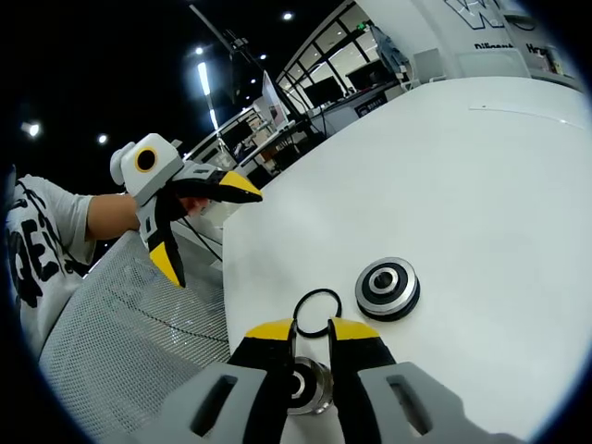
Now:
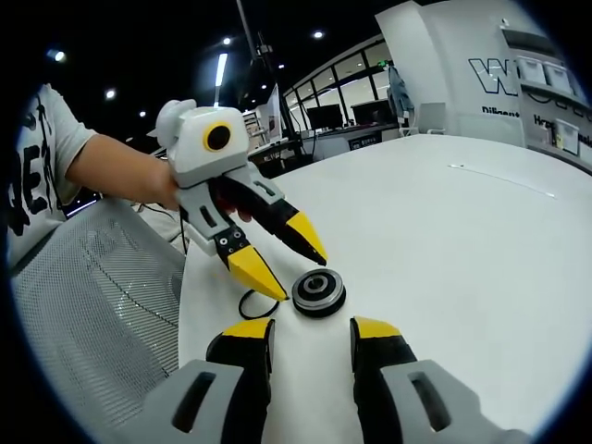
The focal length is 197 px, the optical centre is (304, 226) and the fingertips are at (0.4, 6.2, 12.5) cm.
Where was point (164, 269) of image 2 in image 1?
[204, 291]
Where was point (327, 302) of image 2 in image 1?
[402, 303]
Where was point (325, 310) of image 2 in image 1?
[400, 312]
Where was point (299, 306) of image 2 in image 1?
[367, 312]
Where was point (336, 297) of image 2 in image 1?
[411, 293]
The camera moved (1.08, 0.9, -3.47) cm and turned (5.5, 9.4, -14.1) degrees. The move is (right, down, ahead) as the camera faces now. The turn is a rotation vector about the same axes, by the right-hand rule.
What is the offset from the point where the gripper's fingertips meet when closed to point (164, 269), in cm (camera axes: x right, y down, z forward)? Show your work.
In image 1: (204, 291)
Lens distortion: too large to triangulate
Depth ≈ 24.5 cm
Right of the camera ≈ -21.9 cm
Down from the camera ≈ 6.7 cm
From the fingertips = (right, down, depth) - fingertips = (-21.9, 6.7, 24.5) - (0.4, 6.2, 12.5) = (-22.3, 0.5, 12.0) cm
Would closing now pinch that exact spot? no
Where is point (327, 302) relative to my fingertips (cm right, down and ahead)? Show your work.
In image 1: (402, 303)
Lens distortion: too large to triangulate
Depth ≈ 13.5 cm
Right of the camera ≈ 1.7 cm
Down from the camera ≈ 5.5 cm
From the fingertips = (right, down, depth) - fingertips = (1.7, 5.5, 13.5) - (0.4, 6.2, 12.5) = (1.3, -0.7, 1.0) cm
Would closing now pinch that exact spot? maybe
